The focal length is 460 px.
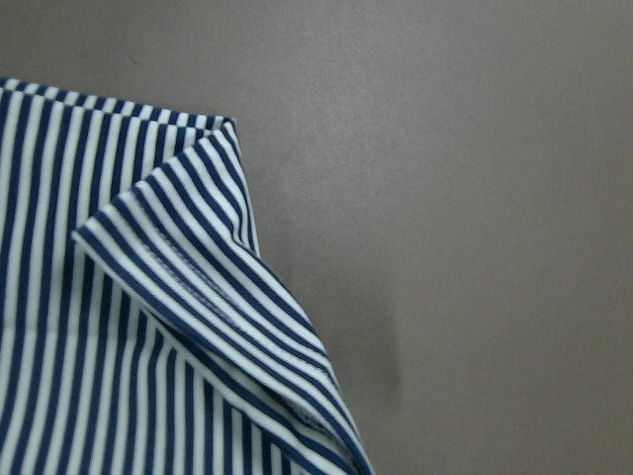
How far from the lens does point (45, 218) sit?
0.494ft

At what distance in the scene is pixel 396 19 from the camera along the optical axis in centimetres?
22.0

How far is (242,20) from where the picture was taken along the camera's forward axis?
194mm

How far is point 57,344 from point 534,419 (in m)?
0.199

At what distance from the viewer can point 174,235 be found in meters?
0.156

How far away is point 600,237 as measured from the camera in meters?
0.239

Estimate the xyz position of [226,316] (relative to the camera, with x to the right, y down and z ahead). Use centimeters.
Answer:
(-3.1, 2.7, 15.4)

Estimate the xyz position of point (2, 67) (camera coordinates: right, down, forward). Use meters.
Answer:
(-0.112, -0.060, 0.162)

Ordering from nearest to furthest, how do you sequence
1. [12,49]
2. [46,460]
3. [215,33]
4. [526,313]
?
[46,460] < [12,49] < [215,33] < [526,313]

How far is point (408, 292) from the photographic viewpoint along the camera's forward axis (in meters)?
0.199

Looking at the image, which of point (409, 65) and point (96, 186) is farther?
point (409, 65)

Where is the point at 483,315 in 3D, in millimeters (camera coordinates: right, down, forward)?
(75, 36, 209)

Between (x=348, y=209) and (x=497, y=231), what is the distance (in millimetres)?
77

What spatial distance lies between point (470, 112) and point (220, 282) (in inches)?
5.87

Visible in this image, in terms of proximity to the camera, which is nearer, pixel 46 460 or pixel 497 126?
pixel 46 460

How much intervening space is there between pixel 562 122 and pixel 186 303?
214 millimetres

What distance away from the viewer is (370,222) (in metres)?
0.198

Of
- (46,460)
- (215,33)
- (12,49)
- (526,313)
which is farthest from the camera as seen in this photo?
(526,313)

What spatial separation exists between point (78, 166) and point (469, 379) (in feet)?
0.583

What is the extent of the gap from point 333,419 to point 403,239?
0.276 feet

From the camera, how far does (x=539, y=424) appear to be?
209mm

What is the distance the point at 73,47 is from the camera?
170mm

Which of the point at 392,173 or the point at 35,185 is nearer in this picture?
the point at 35,185
